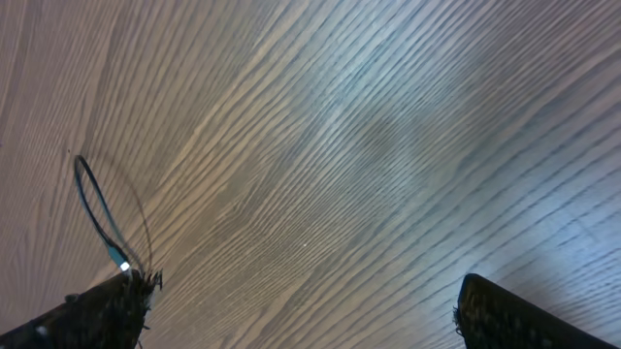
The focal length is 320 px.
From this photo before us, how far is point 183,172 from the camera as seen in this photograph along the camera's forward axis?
11.90 inches

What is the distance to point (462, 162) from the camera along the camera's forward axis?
0.213 meters

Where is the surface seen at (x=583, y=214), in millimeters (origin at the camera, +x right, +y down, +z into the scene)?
(174, 26, 196)

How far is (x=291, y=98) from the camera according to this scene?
0.798 feet

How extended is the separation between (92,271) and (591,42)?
532mm

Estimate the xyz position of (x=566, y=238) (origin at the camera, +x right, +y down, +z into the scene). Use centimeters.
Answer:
(16.9, 4.3, 20.4)

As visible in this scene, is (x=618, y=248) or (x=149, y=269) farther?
(x=149, y=269)

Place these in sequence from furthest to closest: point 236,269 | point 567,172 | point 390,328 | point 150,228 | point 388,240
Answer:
1. point 150,228
2. point 236,269
3. point 390,328
4. point 388,240
5. point 567,172

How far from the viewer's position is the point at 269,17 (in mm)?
232

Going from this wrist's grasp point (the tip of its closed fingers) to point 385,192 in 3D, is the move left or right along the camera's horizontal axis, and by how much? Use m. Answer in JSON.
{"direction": "right", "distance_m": 0.059}

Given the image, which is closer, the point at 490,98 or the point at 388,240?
the point at 490,98

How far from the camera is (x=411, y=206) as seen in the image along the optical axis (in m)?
0.234

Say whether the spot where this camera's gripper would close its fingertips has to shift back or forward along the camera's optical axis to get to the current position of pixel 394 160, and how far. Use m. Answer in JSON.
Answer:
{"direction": "forward", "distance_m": 0.134}

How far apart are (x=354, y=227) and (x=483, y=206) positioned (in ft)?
0.310

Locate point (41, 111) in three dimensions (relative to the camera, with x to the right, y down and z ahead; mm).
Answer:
(-302, -71, 353)

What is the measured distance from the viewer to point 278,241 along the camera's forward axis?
0.937 feet

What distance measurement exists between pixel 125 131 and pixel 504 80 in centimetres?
32.8

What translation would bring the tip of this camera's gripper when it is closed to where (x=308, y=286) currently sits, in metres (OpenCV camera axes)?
(0.001, 0.069, 0.193)

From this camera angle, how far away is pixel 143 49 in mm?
279

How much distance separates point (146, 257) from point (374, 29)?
334 millimetres

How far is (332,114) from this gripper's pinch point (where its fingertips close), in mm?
162

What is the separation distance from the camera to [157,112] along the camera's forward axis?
11.55 inches

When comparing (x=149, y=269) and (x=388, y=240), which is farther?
(x=149, y=269)

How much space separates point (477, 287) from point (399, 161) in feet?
0.484

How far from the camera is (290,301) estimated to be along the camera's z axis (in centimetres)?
30.1

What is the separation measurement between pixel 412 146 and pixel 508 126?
59 millimetres

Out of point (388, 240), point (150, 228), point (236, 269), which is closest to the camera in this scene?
point (388, 240)
